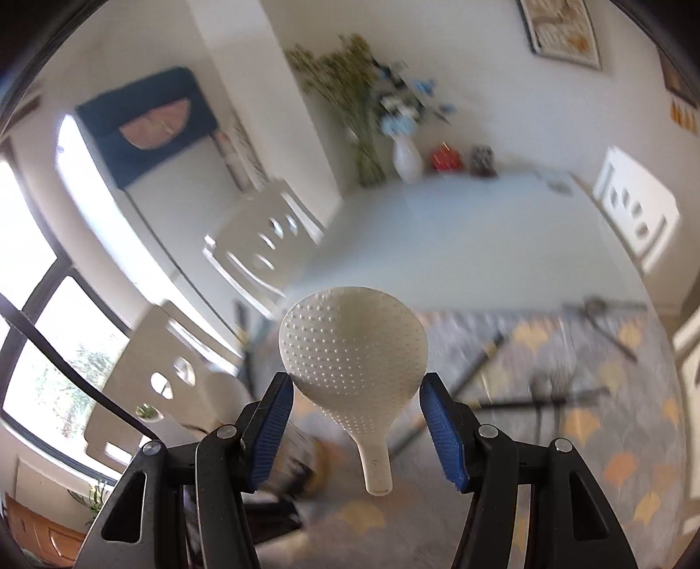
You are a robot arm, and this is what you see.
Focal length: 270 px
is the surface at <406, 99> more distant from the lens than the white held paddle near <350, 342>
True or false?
True.
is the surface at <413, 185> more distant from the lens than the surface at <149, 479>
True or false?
True.
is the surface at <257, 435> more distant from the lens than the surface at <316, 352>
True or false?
False.
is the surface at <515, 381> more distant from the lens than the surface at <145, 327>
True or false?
False.
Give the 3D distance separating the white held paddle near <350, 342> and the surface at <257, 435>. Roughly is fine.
53 millimetres.
